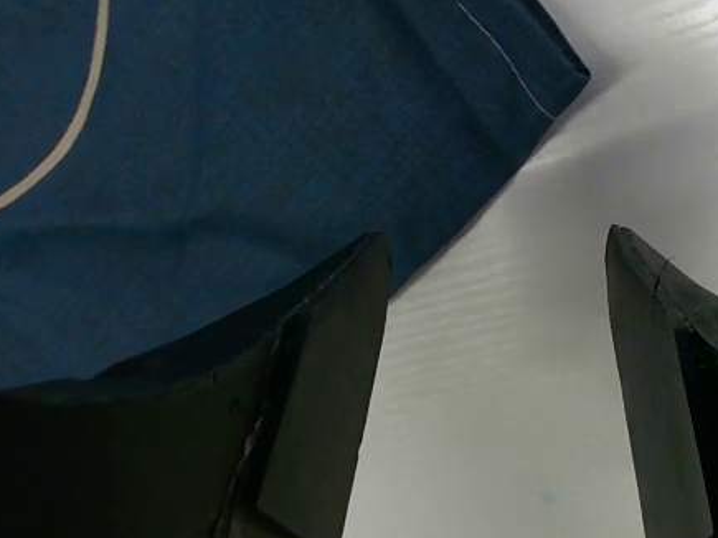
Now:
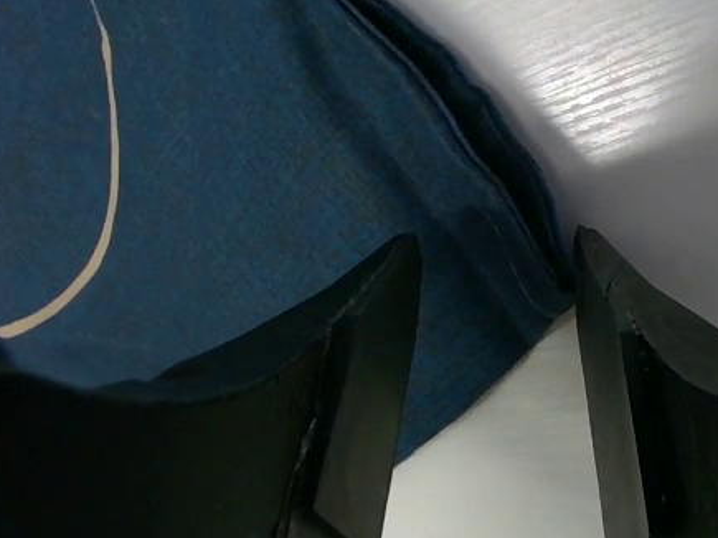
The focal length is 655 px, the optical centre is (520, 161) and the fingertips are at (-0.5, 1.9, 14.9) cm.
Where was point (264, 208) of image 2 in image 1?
[278, 62]
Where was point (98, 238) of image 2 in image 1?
[70, 121]
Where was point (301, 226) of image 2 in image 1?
[316, 74]
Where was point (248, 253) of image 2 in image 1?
[255, 107]
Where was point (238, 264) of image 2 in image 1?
[244, 119]
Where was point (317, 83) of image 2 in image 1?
out of view
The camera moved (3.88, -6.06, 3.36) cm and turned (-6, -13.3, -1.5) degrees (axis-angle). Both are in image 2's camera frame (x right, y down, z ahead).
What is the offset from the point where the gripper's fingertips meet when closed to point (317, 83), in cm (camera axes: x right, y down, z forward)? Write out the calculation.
Same point in image 1: out of view, so can't triangulate
Depth: about 16.1 cm
Right of the camera = (x - centre x) * depth / focal length = (317 - 520) * 16.1 / 655 = -5.0 cm
Down from the camera = (y - centre y) * depth / focal length = (83 - 161) * 16.1 / 655 = -1.9 cm
Offset = (right, down, depth) - fingertips = (-5.0, -1.9, 16.1) - (-0.5, 1.9, 14.9) = (-4.5, -3.8, 1.2) cm
If I closed now, would that point be between the fingertips? no
